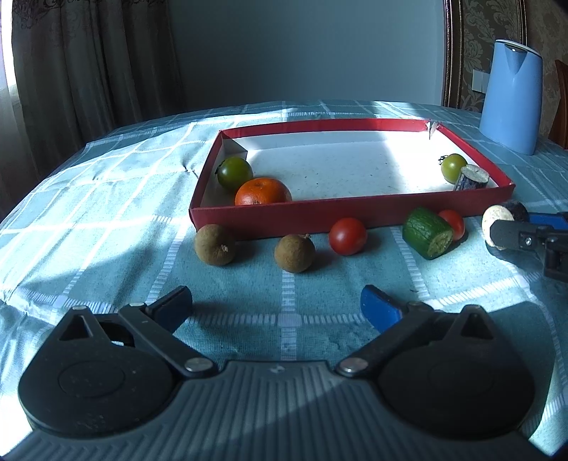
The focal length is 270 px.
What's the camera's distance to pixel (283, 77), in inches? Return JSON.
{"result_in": 41.2}
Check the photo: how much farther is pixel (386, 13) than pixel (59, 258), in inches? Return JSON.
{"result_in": 21.5}
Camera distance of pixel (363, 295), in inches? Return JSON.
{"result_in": 5.4}
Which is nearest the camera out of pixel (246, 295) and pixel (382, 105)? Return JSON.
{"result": "pixel (246, 295)"}
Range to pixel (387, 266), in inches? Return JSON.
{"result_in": 6.8}
